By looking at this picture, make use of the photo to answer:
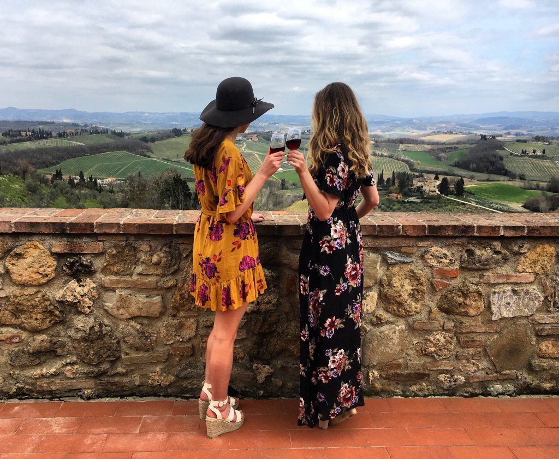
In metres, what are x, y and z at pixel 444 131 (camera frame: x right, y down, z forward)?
(5.89, -3.50, 15.59)

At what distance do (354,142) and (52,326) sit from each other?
6.53ft

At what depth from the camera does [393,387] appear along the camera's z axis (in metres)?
2.75

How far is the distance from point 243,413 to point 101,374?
88 centimetres

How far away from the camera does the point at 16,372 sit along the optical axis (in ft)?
8.39

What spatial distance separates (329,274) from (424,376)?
114 centimetres

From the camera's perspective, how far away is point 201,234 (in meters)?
2.14

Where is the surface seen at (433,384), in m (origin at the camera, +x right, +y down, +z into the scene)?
(0.98, 0.98, 2.77)

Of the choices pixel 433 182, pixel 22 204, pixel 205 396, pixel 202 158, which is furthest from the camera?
pixel 22 204

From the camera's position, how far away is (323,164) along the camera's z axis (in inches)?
79.0

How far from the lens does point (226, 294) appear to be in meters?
2.09

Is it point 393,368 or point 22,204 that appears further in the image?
point 22,204

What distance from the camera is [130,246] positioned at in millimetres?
2475

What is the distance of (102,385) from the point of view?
8.61 feet

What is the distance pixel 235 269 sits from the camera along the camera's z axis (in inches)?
82.0

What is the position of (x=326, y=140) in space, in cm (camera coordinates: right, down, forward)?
(22, -41, 201)

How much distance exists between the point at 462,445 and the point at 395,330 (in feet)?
2.26

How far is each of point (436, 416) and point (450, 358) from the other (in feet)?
1.23

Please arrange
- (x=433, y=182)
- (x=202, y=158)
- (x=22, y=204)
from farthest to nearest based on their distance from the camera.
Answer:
1. (x=22, y=204)
2. (x=433, y=182)
3. (x=202, y=158)

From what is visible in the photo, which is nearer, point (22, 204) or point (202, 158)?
point (202, 158)

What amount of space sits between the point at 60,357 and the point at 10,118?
26.5 metres

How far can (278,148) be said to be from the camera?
190 cm
